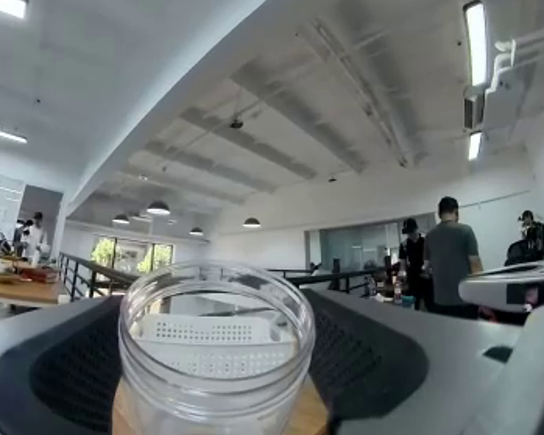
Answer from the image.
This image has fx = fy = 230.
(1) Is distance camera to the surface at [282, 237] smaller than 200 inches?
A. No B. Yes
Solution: A. No
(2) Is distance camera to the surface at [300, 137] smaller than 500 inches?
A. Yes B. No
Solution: A. Yes
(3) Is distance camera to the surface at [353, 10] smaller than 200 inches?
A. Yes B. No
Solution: A. Yes
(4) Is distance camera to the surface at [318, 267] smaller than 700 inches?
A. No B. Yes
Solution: B. Yes
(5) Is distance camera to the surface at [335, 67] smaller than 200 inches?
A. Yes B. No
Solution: A. Yes
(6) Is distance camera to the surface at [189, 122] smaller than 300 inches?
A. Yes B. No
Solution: A. Yes
